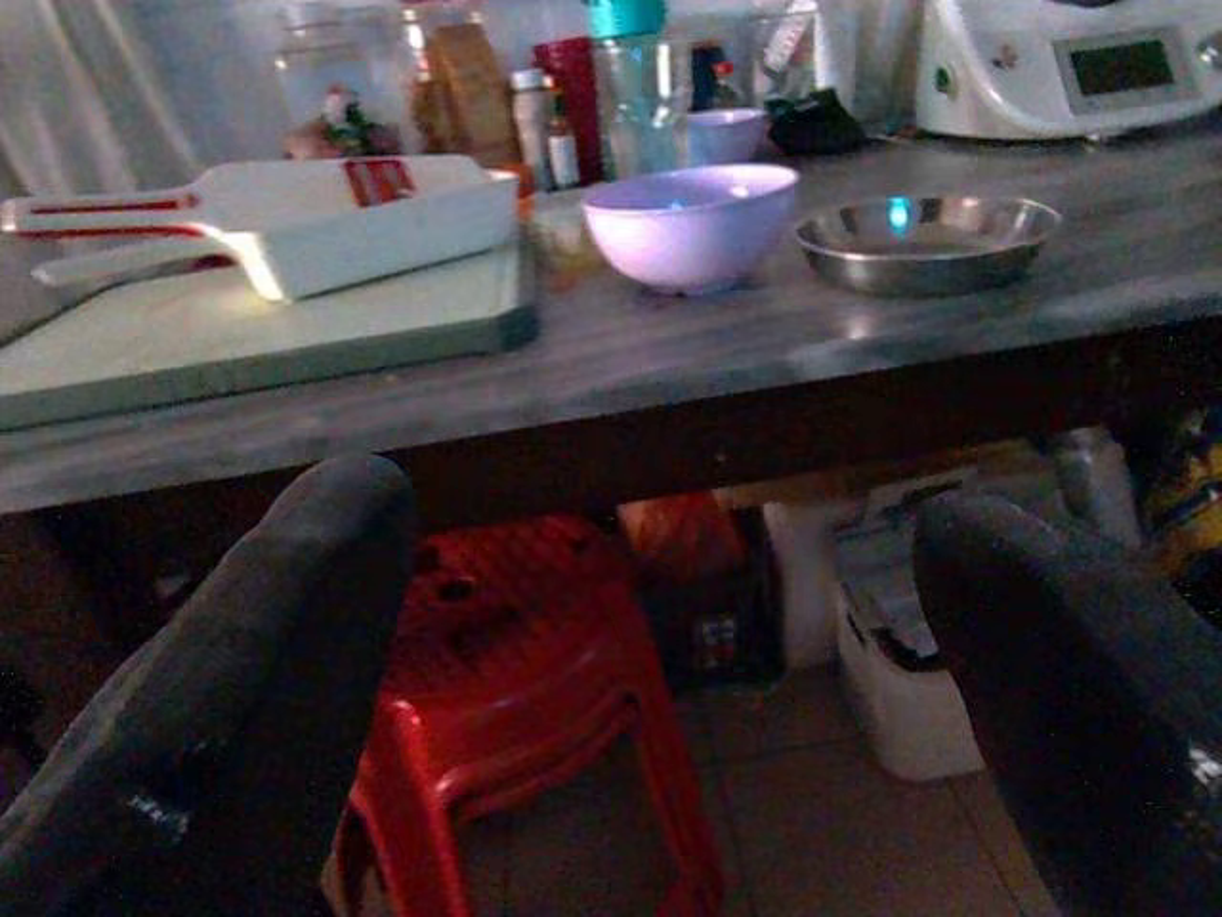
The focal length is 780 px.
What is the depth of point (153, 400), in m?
0.447
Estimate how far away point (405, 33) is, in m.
0.852
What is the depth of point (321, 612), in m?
0.072
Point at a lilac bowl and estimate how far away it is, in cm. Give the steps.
Position in the image: (690, 230)
Edge pixels: (598, 245), (789, 217)
Size in the image = sqrt((789 - 598)^2 + (245 - 217)^2) = 193 px
Real size: about 11.9 cm
Distance from the camera = focal length * real size / size in the image = 780 * 11.9 / 193 = 48.1 cm
